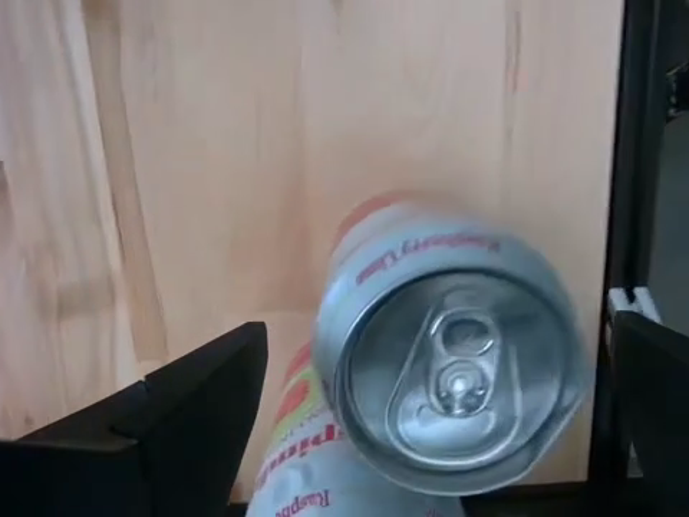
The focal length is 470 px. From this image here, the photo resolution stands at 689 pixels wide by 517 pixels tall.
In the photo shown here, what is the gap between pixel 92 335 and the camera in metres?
0.234

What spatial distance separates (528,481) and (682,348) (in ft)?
0.701

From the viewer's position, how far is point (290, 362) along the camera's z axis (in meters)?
0.230

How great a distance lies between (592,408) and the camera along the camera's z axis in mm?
248

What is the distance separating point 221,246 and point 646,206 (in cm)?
21.0

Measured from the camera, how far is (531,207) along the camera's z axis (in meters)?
0.223

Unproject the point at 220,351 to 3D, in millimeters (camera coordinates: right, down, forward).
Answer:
(-24, 18, 92)

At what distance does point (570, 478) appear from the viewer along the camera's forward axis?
0.255 m

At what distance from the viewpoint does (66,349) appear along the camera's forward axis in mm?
235

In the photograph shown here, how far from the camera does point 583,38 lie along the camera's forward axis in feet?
0.678

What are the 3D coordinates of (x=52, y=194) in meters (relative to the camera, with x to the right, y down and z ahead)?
(-0.134, -0.029, 0.220)

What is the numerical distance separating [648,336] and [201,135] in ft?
0.629

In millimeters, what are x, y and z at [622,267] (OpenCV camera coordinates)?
(142, 5, 229)

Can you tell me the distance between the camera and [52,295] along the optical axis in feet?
0.752

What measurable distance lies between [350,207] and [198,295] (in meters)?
0.085

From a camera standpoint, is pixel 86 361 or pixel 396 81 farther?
pixel 86 361

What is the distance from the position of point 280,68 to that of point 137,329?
5.61 inches

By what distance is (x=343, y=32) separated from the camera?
20.5 centimetres

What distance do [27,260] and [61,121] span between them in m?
0.067
